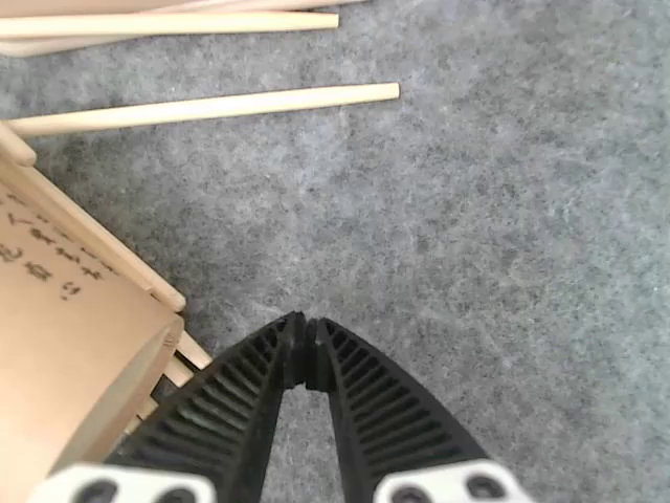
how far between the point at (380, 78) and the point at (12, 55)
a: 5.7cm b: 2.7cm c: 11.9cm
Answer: c
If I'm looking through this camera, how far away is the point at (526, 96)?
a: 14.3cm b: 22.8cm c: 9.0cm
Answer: a
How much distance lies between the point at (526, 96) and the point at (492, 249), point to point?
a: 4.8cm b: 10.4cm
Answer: a
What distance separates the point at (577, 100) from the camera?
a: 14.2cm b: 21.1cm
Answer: a
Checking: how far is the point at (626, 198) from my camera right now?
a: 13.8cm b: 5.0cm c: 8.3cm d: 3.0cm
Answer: a
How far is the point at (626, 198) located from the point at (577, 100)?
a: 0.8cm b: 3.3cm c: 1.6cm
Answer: b
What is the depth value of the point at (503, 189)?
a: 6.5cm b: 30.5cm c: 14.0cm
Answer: c
